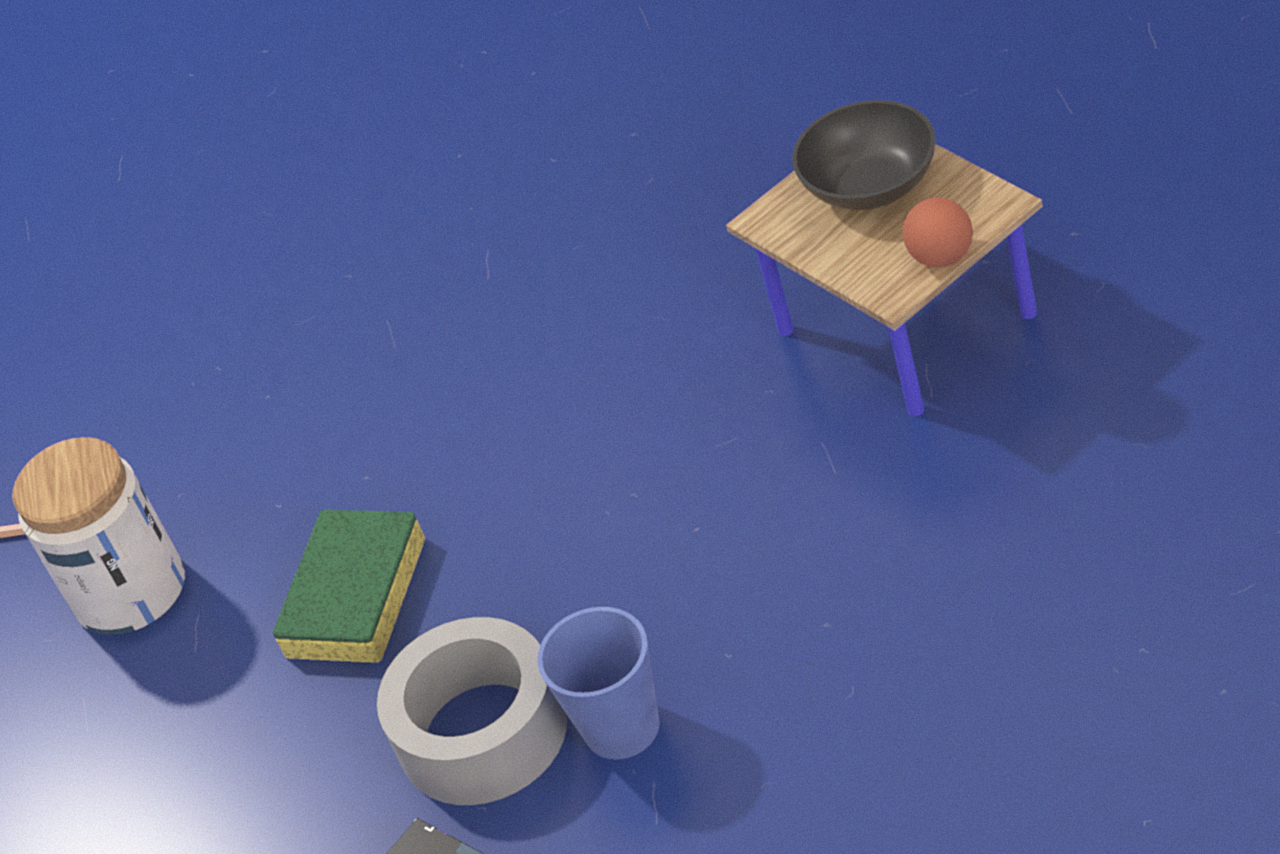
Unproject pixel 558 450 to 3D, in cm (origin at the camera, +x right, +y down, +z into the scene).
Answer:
(-5.6, 1.6, 187.0)

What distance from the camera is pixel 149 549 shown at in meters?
1.81

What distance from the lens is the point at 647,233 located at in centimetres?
200.1

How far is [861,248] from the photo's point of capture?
5.850ft

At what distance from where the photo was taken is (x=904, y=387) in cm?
179.7

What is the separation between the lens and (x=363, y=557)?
5.924 feet

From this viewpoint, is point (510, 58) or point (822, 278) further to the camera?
point (510, 58)

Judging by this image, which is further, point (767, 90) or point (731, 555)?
point (767, 90)

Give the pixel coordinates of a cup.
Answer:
(598, 665)

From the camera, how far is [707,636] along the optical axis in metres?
1.73

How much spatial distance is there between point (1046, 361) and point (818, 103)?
1.111 ft

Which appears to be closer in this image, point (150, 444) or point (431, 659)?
point (431, 659)

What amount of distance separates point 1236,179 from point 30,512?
0.86m

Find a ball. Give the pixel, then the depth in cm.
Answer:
(937, 232), 172.1 cm

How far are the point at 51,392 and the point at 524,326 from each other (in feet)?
1.21

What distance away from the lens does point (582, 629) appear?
1.67 m

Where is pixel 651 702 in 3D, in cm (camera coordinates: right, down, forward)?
(0.7, 16.9, 165.8)

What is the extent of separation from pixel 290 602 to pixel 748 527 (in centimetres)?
30.7

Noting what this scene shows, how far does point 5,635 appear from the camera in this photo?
1.87m
